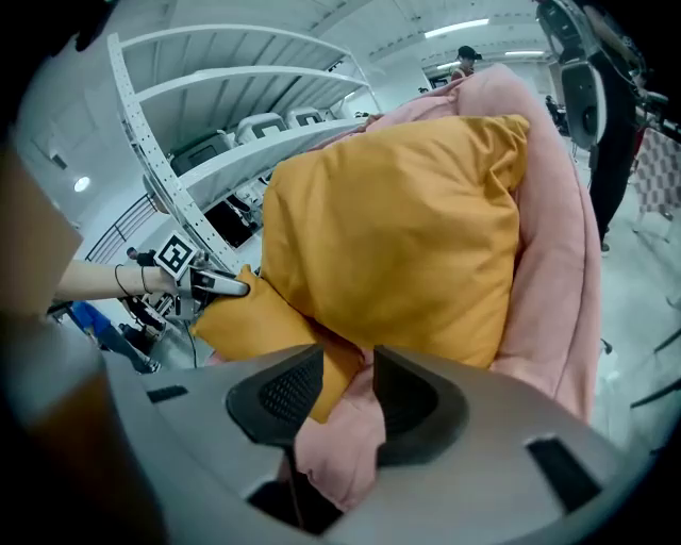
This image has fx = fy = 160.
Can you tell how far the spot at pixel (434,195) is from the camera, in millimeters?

~127 millimeters

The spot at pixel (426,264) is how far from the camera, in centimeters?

~13.7 centimeters

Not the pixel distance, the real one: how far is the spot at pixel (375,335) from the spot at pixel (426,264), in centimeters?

~10.9 centimeters

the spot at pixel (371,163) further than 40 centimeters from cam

nope

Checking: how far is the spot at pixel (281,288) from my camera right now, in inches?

~12.6 inches

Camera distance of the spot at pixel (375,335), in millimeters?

~190 millimeters

